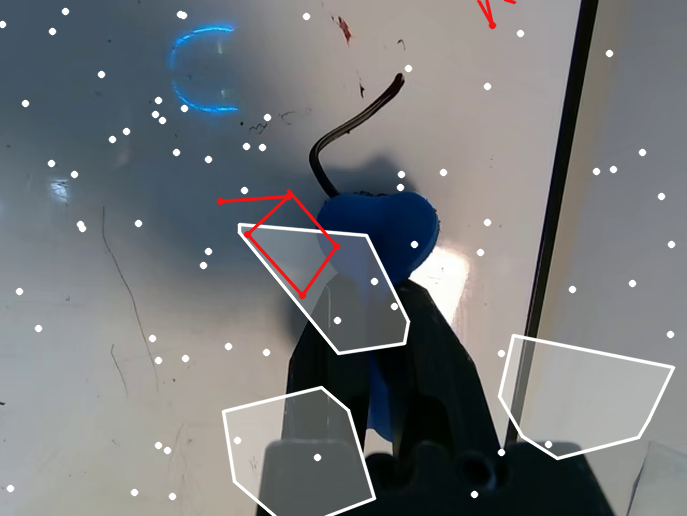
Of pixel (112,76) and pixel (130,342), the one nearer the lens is pixel (112,76).
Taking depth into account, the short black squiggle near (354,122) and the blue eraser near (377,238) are 3.4cm apart.
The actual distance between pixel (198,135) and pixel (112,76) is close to 2.4cm.
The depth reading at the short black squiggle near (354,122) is 11.9cm.
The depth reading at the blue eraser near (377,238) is 11.4cm.
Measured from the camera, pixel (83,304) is 12.4cm away.
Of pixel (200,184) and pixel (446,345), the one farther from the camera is pixel (200,184).
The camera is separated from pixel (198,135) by 11.3cm.
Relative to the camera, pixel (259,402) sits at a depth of 14.6cm.
